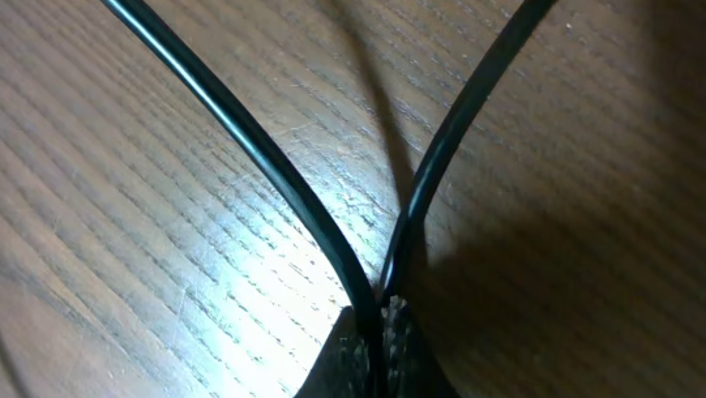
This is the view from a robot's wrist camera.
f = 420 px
Which lies at a shorter distance from the camera: point <148, 295> or point <392, 76>?
=> Point <392, 76>, it seems.
Which lies at a shorter distance from the camera: point <9, 215> or point <359, 231>?
=> Point <359, 231>, it seems.
Which lies at a shorter distance from the camera: point <240, 329> or point <662, 38>?
=> Point <662, 38>, it seems.
From the viewpoint of this shot, is point <384, 214> under 5 cm away?
=> No
What is the true 3D distance from point <392, 76> to point <9, 215>?
=> Around 11.9 cm, point to point.
What distance separates point <662, 38> from point <148, 295>?
=> Around 13.4 cm.
